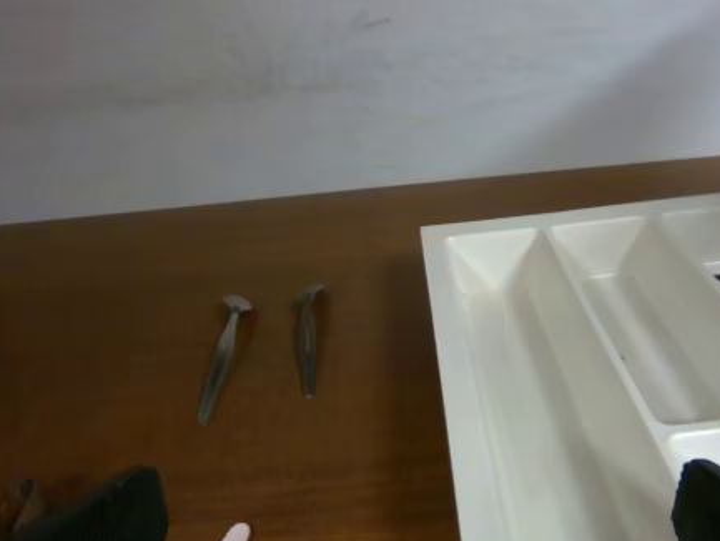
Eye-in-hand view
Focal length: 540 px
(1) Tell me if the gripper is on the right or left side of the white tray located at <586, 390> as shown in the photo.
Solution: left
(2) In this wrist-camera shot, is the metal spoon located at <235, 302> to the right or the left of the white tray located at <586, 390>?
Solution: left
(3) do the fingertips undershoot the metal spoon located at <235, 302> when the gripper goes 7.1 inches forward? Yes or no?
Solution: yes
